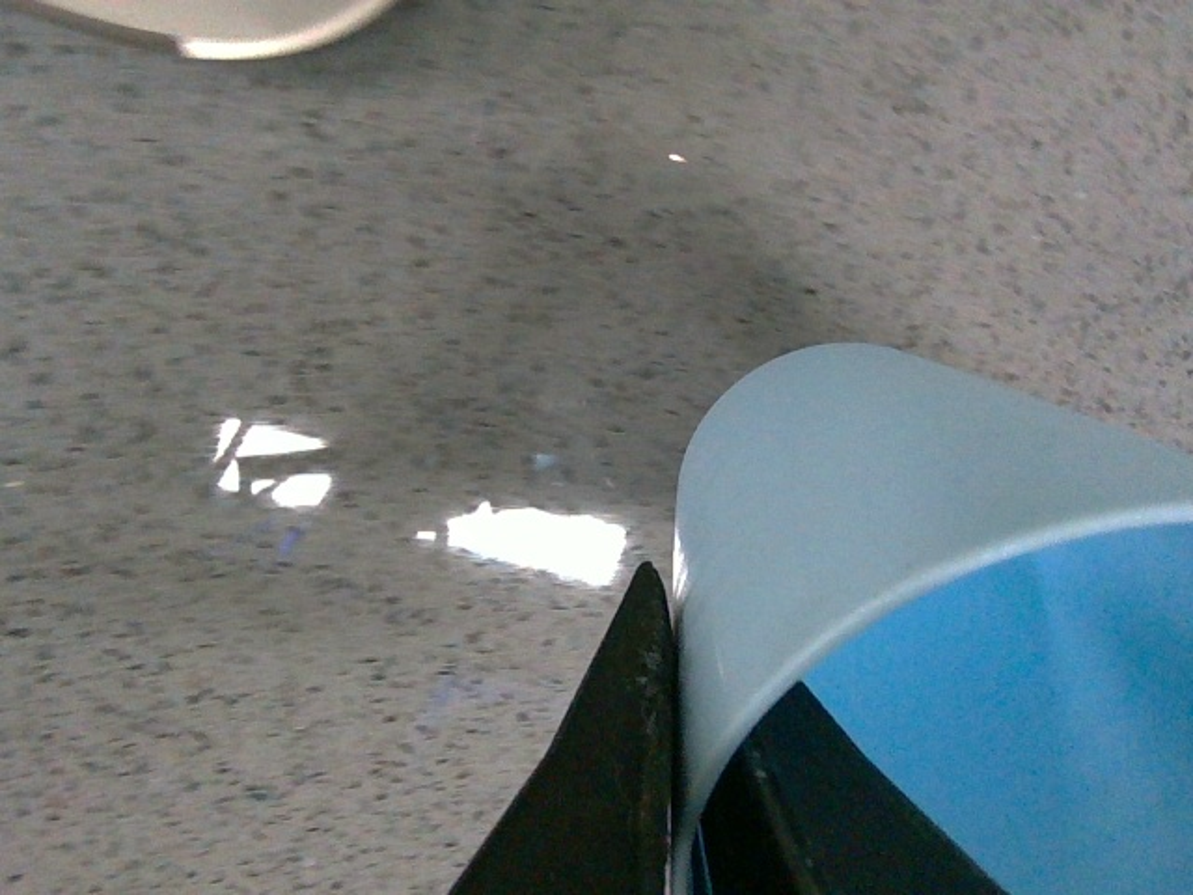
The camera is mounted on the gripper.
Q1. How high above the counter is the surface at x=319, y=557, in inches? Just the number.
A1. 0.0

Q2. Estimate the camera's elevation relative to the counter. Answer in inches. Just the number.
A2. 6.4

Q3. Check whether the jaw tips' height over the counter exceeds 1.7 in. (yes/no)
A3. Yes.

